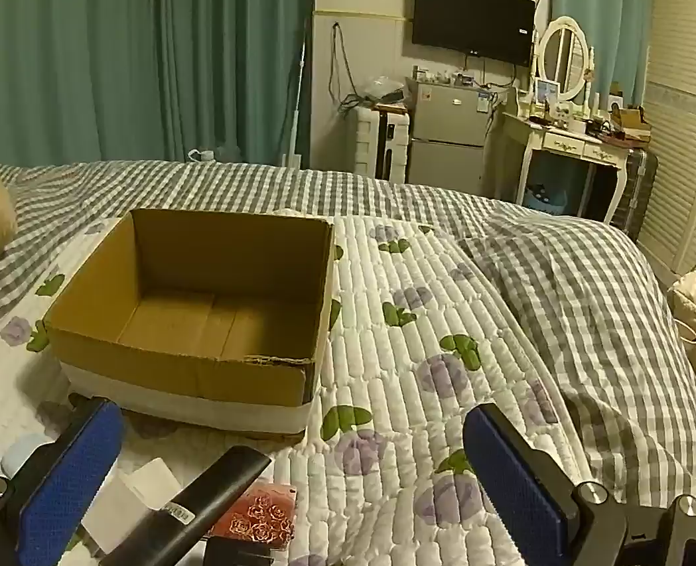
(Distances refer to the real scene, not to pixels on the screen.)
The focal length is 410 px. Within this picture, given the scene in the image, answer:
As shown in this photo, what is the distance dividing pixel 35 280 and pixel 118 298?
0.137 meters

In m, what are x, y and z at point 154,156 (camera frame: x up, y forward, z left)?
(0.767, 2.181, 1.140)

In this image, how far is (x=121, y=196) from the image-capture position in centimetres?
62.6

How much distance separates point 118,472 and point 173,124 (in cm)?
244.5

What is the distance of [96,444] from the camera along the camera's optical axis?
0.266ft

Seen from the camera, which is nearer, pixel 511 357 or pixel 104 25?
pixel 511 357

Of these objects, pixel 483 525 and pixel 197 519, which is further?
pixel 197 519

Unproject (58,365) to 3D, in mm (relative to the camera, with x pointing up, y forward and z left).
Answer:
(-86, 333, 290)

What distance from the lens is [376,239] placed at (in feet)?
1.913

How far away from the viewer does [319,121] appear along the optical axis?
230.4 cm

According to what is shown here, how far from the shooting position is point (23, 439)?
9.16 inches

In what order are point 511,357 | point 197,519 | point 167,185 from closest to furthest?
point 197,519
point 511,357
point 167,185

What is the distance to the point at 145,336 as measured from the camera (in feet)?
1.299

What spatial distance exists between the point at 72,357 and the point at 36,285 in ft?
0.669

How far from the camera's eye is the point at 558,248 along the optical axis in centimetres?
41.8

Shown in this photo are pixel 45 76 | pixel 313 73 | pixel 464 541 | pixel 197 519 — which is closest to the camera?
pixel 464 541

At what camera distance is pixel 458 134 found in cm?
200.7

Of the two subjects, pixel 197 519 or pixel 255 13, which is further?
pixel 255 13

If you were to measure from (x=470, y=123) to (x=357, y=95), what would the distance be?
0.680 m

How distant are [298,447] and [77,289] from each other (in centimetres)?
24.0

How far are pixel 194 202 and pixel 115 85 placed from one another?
1522 millimetres

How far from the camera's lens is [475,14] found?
6.227 feet

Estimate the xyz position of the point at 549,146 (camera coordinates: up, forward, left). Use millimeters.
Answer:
(714, 1922, -1099)
